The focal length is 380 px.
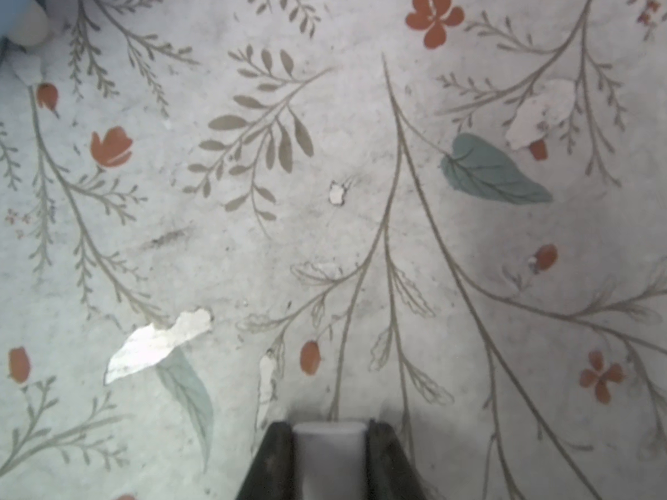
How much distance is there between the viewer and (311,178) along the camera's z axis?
0.108 metres

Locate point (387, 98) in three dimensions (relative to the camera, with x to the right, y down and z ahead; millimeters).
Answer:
(16, -43, 111)

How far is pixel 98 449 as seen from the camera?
99mm

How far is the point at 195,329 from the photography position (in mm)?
103

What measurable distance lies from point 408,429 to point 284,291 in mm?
48

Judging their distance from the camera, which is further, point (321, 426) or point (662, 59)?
point (662, 59)

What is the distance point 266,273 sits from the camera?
0.344ft

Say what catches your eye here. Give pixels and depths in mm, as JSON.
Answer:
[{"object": "small white plastic usb drive", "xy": [329, 462], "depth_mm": 93}]

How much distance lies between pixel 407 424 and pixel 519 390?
0.105 feet

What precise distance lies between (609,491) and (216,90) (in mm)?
150

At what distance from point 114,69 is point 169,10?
0.024 meters

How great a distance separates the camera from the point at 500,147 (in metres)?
0.111

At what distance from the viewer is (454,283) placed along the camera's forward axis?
0.348 feet

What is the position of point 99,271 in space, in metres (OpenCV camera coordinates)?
(-0.065, 0.005, 0.104)

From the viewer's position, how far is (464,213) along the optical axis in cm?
10.8

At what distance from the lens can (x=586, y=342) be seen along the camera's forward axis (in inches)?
4.16
